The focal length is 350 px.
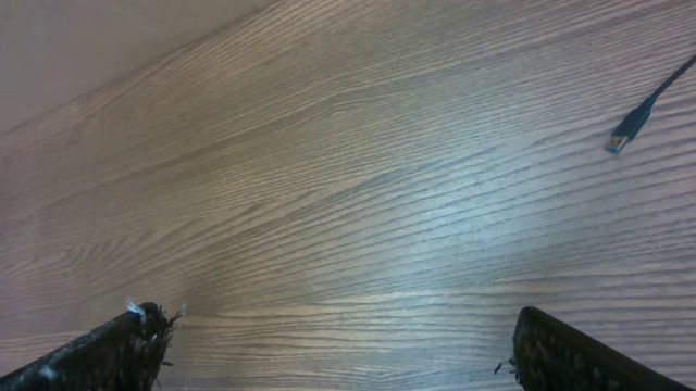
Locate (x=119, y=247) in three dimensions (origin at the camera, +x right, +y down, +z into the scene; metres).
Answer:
(-0.325, 0.077, 0.504)

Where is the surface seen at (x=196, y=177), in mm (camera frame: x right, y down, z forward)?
(-196, -21, 464)

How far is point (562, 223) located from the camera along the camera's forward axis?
0.297m

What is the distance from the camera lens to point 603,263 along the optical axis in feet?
0.927

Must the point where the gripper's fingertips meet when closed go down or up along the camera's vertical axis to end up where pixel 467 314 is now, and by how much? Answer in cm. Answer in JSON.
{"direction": "down", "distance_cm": 7.4}

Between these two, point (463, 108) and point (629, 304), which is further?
point (463, 108)

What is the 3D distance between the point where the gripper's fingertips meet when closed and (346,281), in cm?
27.6

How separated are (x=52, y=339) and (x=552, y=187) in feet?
2.312

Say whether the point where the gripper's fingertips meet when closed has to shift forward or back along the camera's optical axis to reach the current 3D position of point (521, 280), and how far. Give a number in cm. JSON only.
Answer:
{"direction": "forward", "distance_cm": 20.9}

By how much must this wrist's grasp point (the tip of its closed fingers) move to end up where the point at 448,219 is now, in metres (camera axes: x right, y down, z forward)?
(0.098, -0.010, 0.239)

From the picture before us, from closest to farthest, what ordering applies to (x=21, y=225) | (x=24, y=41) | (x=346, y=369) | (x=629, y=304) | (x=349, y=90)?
(x=629, y=304) < (x=346, y=369) < (x=349, y=90) < (x=24, y=41) < (x=21, y=225)

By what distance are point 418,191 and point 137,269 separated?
398mm

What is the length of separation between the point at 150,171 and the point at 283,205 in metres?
0.230

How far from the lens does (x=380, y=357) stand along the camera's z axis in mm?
342

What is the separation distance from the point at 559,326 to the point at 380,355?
11.53 inches

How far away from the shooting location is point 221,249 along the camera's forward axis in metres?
0.433

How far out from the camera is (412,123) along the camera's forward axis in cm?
36.0

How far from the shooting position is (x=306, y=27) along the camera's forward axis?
0.427 meters

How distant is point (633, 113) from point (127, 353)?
36.8 centimetres

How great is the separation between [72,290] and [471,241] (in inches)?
22.82

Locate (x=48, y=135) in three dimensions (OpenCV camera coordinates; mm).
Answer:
(-519, -102, 612)

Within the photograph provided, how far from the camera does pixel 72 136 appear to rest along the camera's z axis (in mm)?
584

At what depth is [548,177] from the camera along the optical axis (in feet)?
1.003

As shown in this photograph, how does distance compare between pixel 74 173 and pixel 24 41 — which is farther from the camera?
pixel 74 173

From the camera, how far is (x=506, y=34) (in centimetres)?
33.5

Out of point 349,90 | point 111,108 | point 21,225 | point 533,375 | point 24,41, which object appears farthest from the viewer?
point 21,225

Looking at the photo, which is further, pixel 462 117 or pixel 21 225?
pixel 21 225
